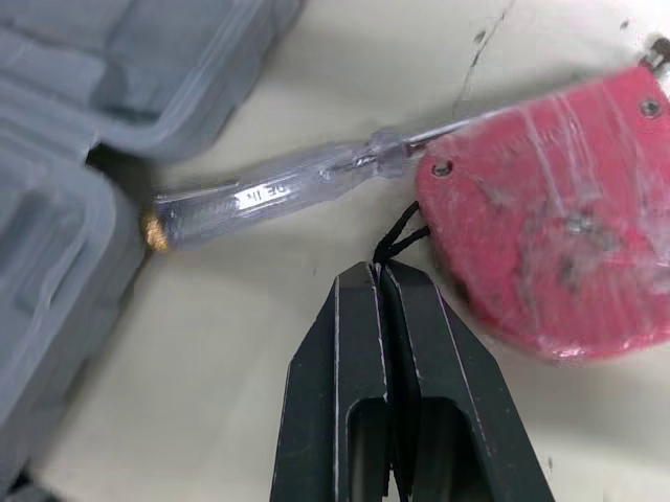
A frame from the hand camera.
Point (330, 39) appears at a camera distance of 0.11 meters.
The red tape measure located at (555, 241) appears at a camera distance of 0.08 meters.
Point (641, 155) appears at a camera distance of 0.08 meters.
